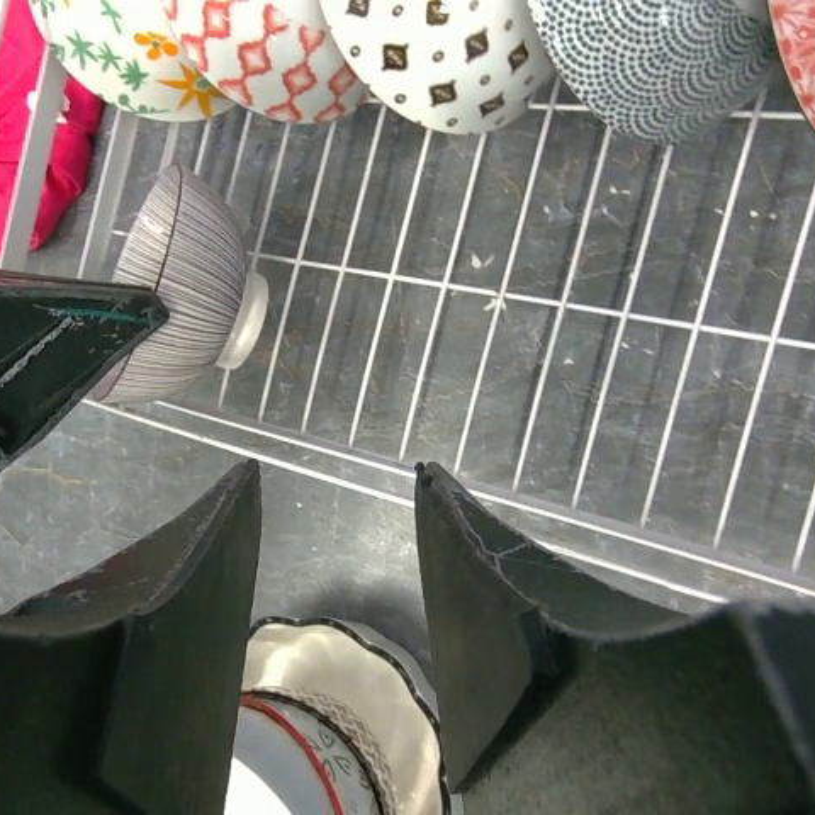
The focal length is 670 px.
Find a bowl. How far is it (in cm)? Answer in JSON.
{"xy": [659, 67], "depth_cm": 20.9}
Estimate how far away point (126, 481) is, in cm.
43.4
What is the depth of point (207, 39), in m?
0.28
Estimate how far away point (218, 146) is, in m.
0.41
